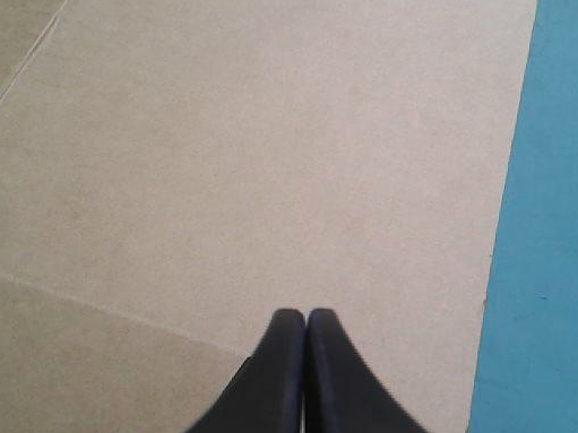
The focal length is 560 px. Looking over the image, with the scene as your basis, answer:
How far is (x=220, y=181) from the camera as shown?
299 millimetres

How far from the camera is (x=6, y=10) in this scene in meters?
0.338

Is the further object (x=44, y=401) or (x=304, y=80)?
(x=304, y=80)

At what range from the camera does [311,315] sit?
4.54 inches

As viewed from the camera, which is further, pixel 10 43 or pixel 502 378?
pixel 10 43

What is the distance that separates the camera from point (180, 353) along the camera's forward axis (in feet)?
0.854

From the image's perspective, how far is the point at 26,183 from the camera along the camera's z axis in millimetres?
292

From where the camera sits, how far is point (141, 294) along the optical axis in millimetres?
271

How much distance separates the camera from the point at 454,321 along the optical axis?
0.899 ft

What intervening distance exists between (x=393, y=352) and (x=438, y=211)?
0.081m

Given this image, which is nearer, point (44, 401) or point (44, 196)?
point (44, 401)

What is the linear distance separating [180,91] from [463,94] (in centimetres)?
16.7

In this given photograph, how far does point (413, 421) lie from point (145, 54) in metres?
0.298

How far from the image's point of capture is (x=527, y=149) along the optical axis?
319 millimetres

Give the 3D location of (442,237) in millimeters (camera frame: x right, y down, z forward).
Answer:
(81, 11, 293)

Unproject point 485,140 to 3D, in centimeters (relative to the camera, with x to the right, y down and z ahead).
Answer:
(11.3, -4.4, 32.0)

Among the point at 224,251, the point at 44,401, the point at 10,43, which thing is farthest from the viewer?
the point at 10,43

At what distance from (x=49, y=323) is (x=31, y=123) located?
113 millimetres

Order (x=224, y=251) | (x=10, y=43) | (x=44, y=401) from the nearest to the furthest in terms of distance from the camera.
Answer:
(x=44, y=401)
(x=224, y=251)
(x=10, y=43)

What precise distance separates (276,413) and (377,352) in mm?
194

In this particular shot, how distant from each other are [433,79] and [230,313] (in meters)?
0.187

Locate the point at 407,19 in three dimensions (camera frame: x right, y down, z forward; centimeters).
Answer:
(7.6, -12.6, 35.6)

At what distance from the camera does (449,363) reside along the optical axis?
265 mm
